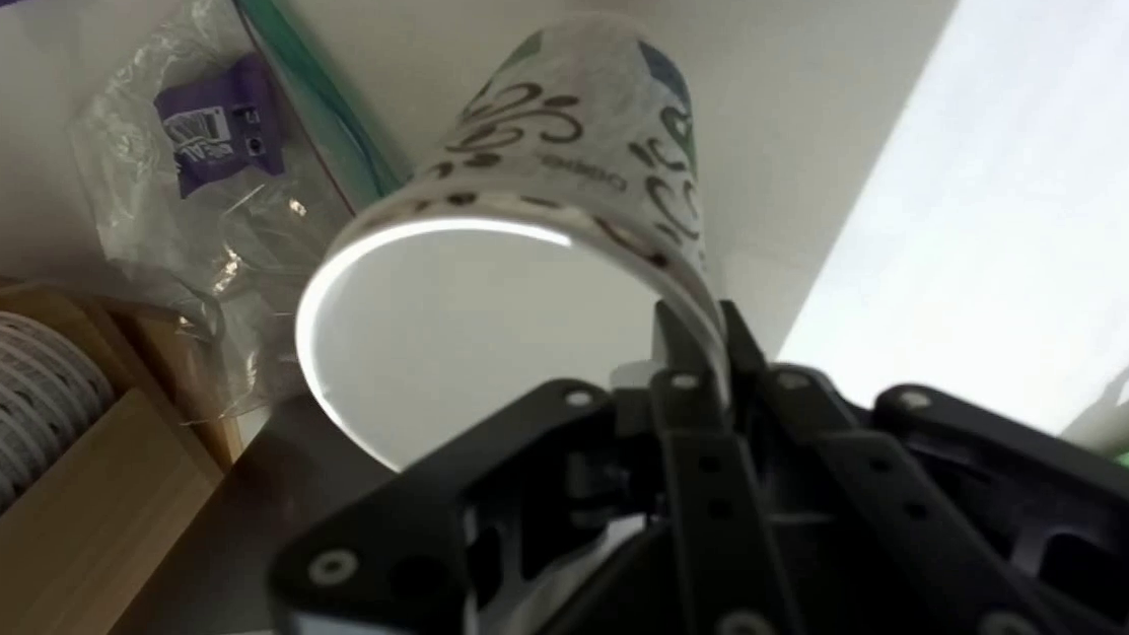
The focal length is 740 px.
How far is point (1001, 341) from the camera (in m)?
0.313
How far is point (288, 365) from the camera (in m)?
0.380
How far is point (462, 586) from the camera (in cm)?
8.8
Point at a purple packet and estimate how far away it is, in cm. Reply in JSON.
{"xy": [216, 111], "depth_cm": 30.1}
